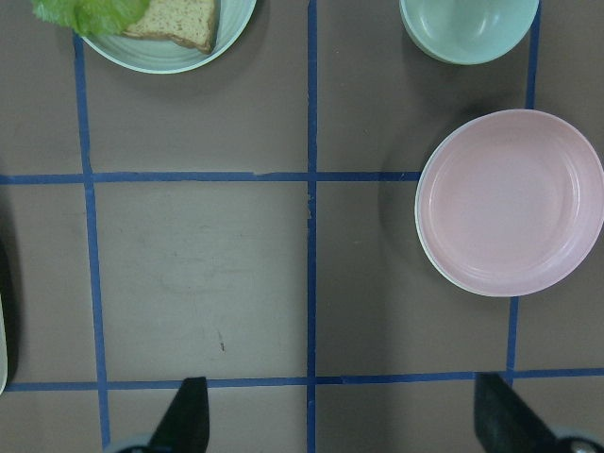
**Question:** how far away is the spot at pixel [310, 111] from the spot at pixel [586, 91]
[centimeters] Roughly is fine. Number only.
**Answer:** 31

**Question:** Next: the spot at pixel [444, 371] or the spot at pixel [3, 97], which is closer to the camera?
**Answer:** spot at pixel [3, 97]

**Question:** Estimate depth: the spot at pixel [586, 91]. [centimeters] Roughly is fine. Number only.
**Answer:** 49

